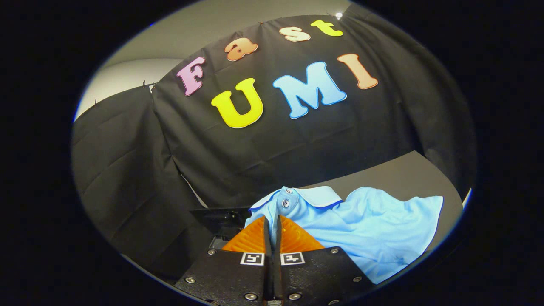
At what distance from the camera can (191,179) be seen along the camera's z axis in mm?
845

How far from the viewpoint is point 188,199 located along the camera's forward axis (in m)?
0.80

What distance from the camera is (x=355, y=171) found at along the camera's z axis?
807 millimetres

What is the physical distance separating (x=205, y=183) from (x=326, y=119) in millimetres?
918

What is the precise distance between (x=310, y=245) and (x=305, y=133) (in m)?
0.76

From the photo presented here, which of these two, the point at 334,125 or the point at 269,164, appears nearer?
the point at 334,125

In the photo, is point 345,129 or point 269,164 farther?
point 269,164

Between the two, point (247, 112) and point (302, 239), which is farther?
point (247, 112)

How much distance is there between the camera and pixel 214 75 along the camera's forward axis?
72.5 cm

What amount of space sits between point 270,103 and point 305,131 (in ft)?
0.93

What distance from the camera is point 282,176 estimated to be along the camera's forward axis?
2.966 ft

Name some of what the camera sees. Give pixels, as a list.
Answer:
- light blue polo shirt (361, 229)
- collar (316, 196)
- dark bench (403, 174)

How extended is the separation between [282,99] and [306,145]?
1.138 ft

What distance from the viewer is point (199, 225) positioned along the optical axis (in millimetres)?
770

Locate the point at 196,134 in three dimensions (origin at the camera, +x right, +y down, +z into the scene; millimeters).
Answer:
(-542, -189, 832)

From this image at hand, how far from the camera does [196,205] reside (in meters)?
0.83

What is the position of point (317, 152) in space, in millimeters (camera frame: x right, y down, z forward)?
(248, -40, 815)

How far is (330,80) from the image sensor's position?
24.70 inches
